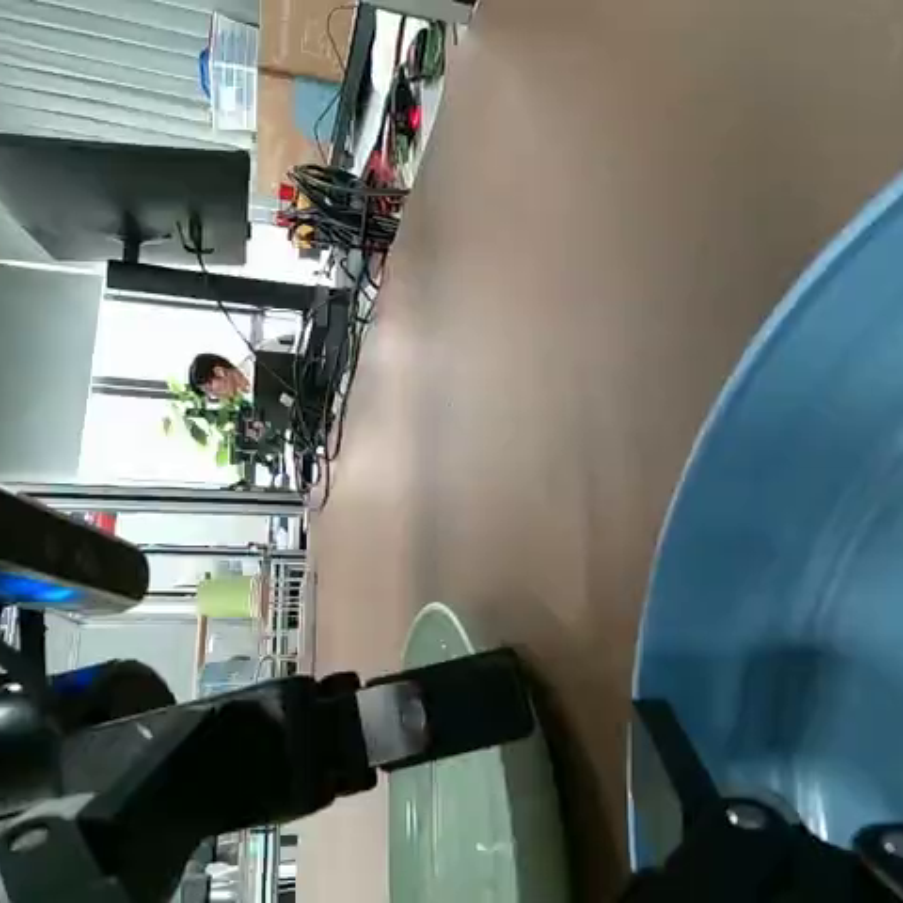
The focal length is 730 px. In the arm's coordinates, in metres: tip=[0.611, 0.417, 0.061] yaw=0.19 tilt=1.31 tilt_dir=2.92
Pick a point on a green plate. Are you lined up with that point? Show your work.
Green plate: at (475, 819)
Going straight down, the gripper lands at: (694, 702)
Gap right in the image ≈ -0.172 m
Gap up in the image ≈ -0.056 m
Image right, in the arm's axes = (cos(yaw), sin(yaw)) = (cos(0.19), sin(0.19)) = (0.982, 0.189)
Image up, in the arm's axes = (-sin(yaw), cos(yaw)) = (-0.189, 0.982)
Move = gap right × image right + gap up × image up = -0.172 × (0.982, 0.189) + (-0.056) × (-0.189, 0.982) = (-0.158, -0.087) m
New position = tip + move = (0.611, 0.417) + (-0.158, -0.087) = (0.453, 0.330) m
Length of the move = √((-0.158)² + (-0.087)²) = 0.180 m
Lined up (within 0.02 m)? 0.180 ≥ 0.02, so no
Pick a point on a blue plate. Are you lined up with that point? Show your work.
Blue plate: at (855, 631)
Going straight down, the gripper lands at: (694, 702)
Gap right in the image ≈ 0.055 m
Gap up in the image ≈ 0.014 m
Image right, in the arm's axes = (cos(yaw), sin(yaw)) = (cos(0.19), sin(0.19)) = (0.982, 0.189)
Image up, in the arm's axes = (-sin(yaw), cos(yaw)) = (-0.189, 0.982)
Move = gap right × image right + gap up × image up = 0.055 × (0.982, 0.189) + 0.014 × (-0.189, 0.982) = (0.051, 0.024) m
New position = tip + move = (0.611, 0.417) + (0.051, 0.024) = (0.662, 0.441) m
Length of the move = √(0.051² + 0.024²) = 0.056 m
Lined up (within 0.02 m)? 0.056 ≥ 0.02, so no
